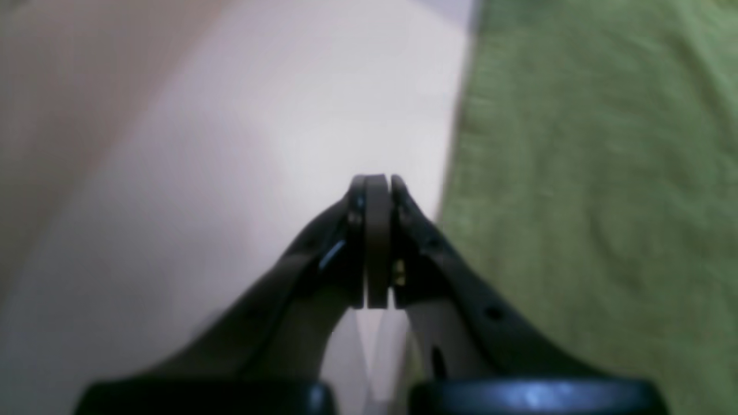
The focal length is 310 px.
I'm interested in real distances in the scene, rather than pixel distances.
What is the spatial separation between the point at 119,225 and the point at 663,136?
1.001ft

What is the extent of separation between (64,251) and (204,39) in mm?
152

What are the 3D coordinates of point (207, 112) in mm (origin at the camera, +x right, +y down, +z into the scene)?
(-101, -60, 188)

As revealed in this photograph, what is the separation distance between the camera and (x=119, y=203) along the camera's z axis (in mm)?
182

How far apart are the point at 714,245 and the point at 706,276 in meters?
0.017

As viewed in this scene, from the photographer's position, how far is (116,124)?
0.190 metres

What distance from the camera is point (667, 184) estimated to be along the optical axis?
16.2 cm

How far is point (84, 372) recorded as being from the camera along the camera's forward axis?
166 mm

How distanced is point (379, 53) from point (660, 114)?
0.158 metres

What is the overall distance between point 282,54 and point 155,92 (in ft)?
0.270

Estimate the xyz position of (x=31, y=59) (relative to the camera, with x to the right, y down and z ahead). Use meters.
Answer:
(-0.230, -0.101, 0.204)

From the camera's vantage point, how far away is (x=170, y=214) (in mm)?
179

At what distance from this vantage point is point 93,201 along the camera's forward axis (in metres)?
0.183

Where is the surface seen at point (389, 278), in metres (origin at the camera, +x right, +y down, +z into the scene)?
(0.005, 0.022, 0.100)

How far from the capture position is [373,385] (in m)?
0.156

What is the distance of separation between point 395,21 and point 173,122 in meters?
0.147

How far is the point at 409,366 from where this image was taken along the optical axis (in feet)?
0.516

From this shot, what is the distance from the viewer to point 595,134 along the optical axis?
0.548ft
